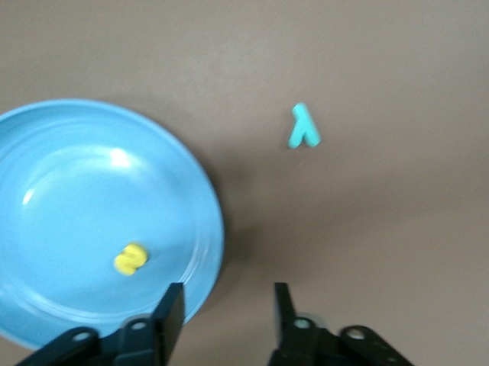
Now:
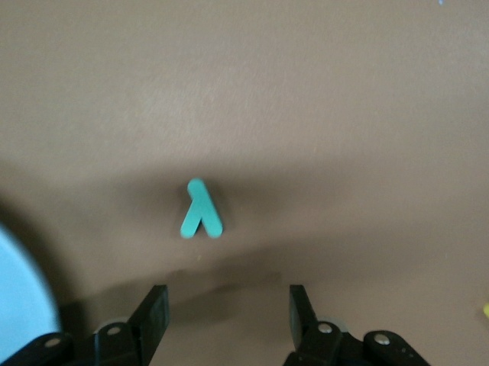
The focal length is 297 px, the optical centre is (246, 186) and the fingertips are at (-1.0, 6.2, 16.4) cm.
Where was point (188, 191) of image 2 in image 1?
[293, 113]
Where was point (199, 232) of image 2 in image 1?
[302, 143]
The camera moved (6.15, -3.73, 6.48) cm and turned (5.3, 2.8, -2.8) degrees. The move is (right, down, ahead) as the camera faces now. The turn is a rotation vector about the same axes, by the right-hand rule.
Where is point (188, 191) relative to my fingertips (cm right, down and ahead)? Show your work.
Same point in image 1: (293, 113)
Lens distortion: small
With the camera's turn undone = (293, 113) rotated by (-5.3, -2.8, 2.8) degrees = (280, 144)
Parallax in x = 280 - 188 = 92 px
Pixels from centre = 280 - 246 = 34 px
Depth = (focal length * move right - pixels from centre * move ahead) / parallax = (297 * 6.15 - 34 * 6.48) / 92 = (1826.55 - 220.32) / 92 = 1606.23 / 92 = 17.5 cm
Right of the camera = (x - centre x) * depth / focal length = (188 - 246) * 17.5 / 297 = -3.4 cm
Down from the camera = (y - centre y) * depth / focal length = (191 - 186) * 17.5 / 297 = 0.3 cm
Offset = (right, down, depth) - fingertips = (-3.4, 0.3, 17.5) - (-1.0, 6.2, 16.4) = (-2.4, -5.9, 1.1) cm
Between the fingers? no
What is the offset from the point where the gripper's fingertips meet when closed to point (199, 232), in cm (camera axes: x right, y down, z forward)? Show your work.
Same point in image 1: (302, 143)
Lens distortion: small
With the camera's turn undone = (302, 143) rotated by (-5.3, -2.8, 2.8) degrees = (288, 173)
Parallax in x = 288 - 199 = 89 px
Pixels from centre = 288 - 246 = 42 px
Depth = (focal length * move right - pixels from centre * move ahead) / parallax = (297 * 6.15 - 42 * 6.48) / 89 = (1826.55 - 272.16) / 89 = 1554.39 / 89 = 17.5 cm
Right of the camera = (x - centre x) * depth / focal length = (199 - 246) * 17.5 / 297 = -2.8 cm
Down from the camera = (y - centre y) * depth / focal length = (232 - 186) * 17.5 / 297 = 2.7 cm
Offset = (right, down, depth) - fingertips = (-2.8, 2.7, 17.5) - (-1.0, 6.2, 16.4) = (-1.8, -3.5, 1.1) cm
Between the fingers? no
